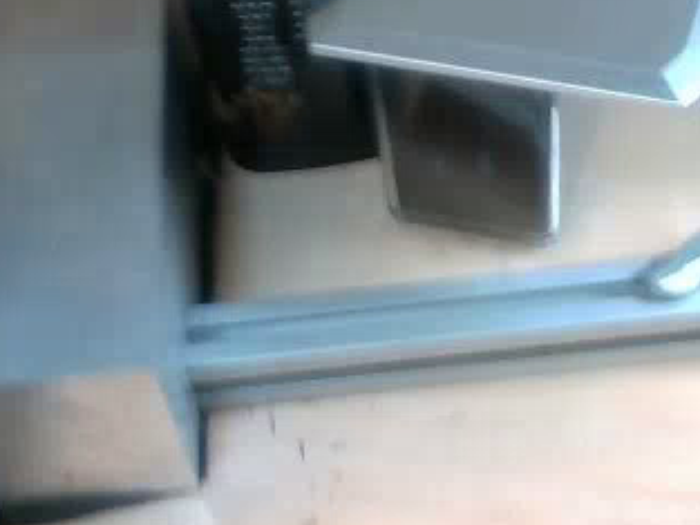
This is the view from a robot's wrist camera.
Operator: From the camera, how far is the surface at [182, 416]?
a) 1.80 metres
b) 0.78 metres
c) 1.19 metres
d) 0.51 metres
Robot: d
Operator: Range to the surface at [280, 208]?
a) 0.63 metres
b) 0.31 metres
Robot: a
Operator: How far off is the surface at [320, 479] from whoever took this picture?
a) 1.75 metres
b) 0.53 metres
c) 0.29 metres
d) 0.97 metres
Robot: b
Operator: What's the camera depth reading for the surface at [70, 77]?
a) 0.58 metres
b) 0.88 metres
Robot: a
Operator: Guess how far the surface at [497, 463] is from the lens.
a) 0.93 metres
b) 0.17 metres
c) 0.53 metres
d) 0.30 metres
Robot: c
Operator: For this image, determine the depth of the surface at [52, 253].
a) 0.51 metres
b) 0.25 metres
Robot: a
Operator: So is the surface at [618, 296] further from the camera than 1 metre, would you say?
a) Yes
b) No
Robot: b
